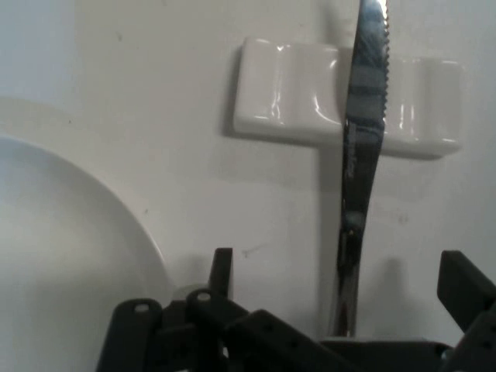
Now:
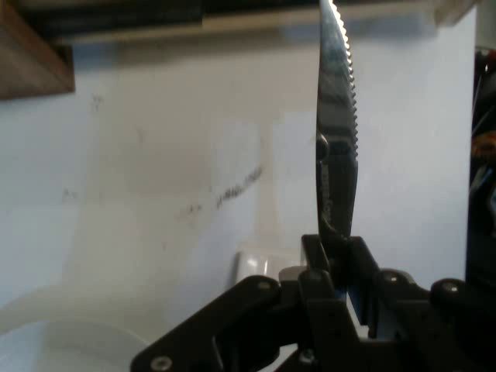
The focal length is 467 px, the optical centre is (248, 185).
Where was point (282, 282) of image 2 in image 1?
on the gripper
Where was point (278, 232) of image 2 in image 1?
[306, 15]
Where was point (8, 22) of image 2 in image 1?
out of view
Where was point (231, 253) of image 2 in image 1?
[230, 49]
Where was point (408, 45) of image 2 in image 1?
out of view
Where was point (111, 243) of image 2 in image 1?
[34, 35]
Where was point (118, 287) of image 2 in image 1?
[49, 104]
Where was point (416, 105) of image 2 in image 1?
out of view
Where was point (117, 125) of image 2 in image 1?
out of view
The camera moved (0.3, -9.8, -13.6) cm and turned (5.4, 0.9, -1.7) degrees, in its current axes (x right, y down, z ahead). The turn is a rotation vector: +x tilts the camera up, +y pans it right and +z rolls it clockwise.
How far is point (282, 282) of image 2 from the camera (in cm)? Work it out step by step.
Match in image 1: it moves with the camera, so can't triangulate
Depth ≈ 14.6 cm
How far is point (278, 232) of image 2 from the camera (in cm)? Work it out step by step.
Match in image 1: (306, 15)
Lens distortion: small
Corrected for the turn = (306, 15) rotated by (-5.4, -0.9, 1.7) degrees = (301, 65)
Shift in y = 65 - 232 = -167 px
Pixels from centre = 65 - 185 = -120 px
Depth = (focal length * move down - pixels from centre * move ahead) / shift = (467 * (-9.8) - (-120) * (-13.6)) / (-167) = (-4576.6 - 1632) / (-167) = -6208.6 / (-167) = 37.2 cm
